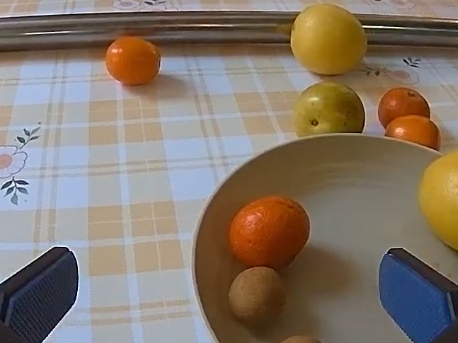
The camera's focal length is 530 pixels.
If a laser pointer's dot moved from the lone mandarin seen at (132, 60) to the green-yellow fruit seen at (329, 109) on a screen displaying this picture, would it travel left or right?

right

To push the yellow lemon off the farther of the photo's left and right edges, which side of it do I poke, left or right?

right

Someone behind the camera is looking at the lone mandarin seen at (132, 60). Which way should they turn their head to see the orange mandarin seen at (270, 230), right or left?

right

